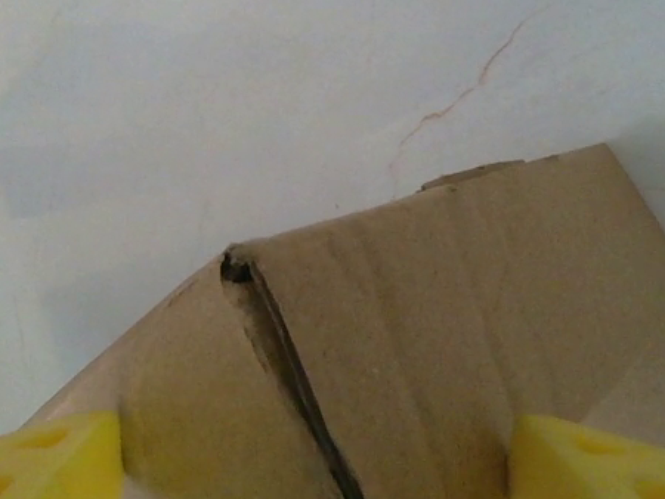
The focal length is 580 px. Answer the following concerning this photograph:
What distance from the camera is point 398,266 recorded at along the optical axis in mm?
94

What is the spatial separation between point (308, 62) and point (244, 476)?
20.3 centimetres

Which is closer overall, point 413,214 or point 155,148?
point 413,214

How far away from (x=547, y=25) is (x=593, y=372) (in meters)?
0.12

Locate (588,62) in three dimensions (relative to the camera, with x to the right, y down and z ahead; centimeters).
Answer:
(8.0, -5.8, 18.1)

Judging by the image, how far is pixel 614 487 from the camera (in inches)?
2.71

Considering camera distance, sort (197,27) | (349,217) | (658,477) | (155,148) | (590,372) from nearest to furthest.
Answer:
1. (658,477)
2. (349,217)
3. (590,372)
4. (197,27)
5. (155,148)

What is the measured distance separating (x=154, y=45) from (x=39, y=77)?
14.1cm

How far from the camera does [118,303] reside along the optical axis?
39.6cm

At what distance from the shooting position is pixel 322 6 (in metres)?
0.24

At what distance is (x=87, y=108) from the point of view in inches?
14.42

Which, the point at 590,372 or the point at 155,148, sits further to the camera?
the point at 155,148

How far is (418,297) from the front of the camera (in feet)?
0.31

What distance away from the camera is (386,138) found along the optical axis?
9.18 inches

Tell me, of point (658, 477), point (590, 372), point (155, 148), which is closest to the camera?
point (658, 477)

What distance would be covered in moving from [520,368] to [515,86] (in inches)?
4.83

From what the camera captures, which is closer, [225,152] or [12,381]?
[225,152]

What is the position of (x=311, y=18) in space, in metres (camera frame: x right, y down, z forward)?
(-0.009, -0.098, 0.242)

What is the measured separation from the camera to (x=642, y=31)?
0.560 ft

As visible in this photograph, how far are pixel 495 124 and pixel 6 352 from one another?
1.766 feet

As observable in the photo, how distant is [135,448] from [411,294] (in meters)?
0.05

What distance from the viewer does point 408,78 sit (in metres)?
0.22

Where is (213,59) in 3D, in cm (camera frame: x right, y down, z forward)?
(-5.9, -9.5, 28.4)
